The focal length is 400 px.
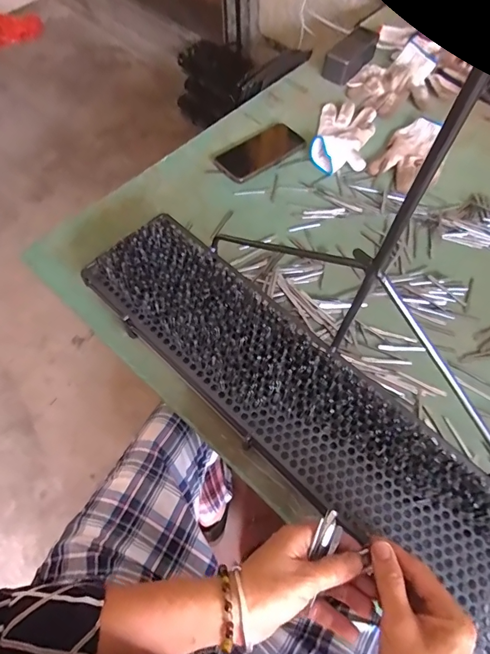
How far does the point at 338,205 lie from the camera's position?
0.678m

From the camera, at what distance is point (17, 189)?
1.447 meters

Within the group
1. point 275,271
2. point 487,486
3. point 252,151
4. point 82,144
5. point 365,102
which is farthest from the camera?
point 82,144

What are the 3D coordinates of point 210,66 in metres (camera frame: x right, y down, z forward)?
(-0.131, -0.984, 1.521)

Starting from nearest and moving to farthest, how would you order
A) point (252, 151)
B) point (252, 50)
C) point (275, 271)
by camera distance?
point (275, 271)
point (252, 151)
point (252, 50)

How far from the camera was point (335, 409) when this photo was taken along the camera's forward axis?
0.432m

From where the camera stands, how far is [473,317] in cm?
58.6

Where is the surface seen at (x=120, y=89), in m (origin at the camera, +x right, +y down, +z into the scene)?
(-0.533, -1.018, 1.727)

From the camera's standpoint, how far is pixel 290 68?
848mm

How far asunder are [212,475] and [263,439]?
35.8 cm

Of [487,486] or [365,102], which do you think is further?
[365,102]

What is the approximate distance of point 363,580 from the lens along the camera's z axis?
346 millimetres

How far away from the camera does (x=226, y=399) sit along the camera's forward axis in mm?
449

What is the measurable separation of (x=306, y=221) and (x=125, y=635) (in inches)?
22.82

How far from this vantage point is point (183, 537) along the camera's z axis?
1.657 feet

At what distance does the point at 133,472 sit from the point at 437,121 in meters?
0.820

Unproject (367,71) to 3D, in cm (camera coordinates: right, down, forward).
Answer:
(25.4, -53.0, 83.4)

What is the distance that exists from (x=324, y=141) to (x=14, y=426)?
3.458 ft

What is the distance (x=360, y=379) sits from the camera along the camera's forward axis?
45.1 cm

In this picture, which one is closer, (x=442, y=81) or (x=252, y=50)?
(x=442, y=81)

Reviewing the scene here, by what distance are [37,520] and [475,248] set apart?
45.33 inches

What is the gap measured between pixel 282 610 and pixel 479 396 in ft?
1.248

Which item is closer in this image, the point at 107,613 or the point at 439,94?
the point at 107,613
